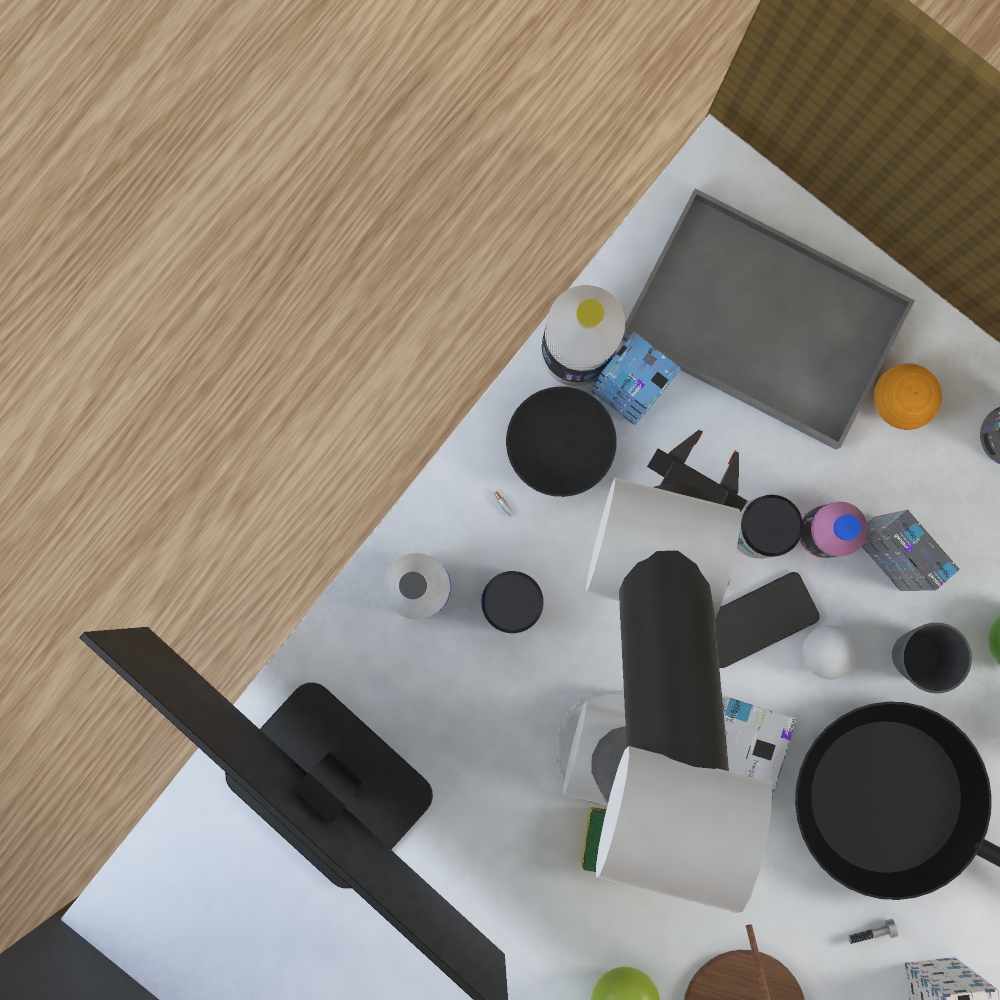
The spot at pixel x=886, y=818 closer than 5.1 metres to the lens?
Yes.

How far into the scene is the can at x=512, y=602, counting from the camera? I need it in meters.
Roughly 2.19 metres.

What's the depth of the box at x=907, y=552 in this frame? I need it in meters.
Roughly 2.13 metres.

Compare the depth of the spot at pixel x=379, y=622 and the spot at pixel x=126, y=713; which is closer to the camera?
The spot at pixel x=379, y=622.

Camera distance of the spot at pixel x=329, y=212? I need it in meters.
Roughly 3.21 metres.

If I drew a straight line from the box at x=907, y=552 to the can at x=512, y=602, how long would it be? I need it in meters.
Roughly 0.46 metres.

Can you tell how far the spot at pixel x=286, y=364 is from the camera? I need it in meters.
Roughly 3.19 metres.

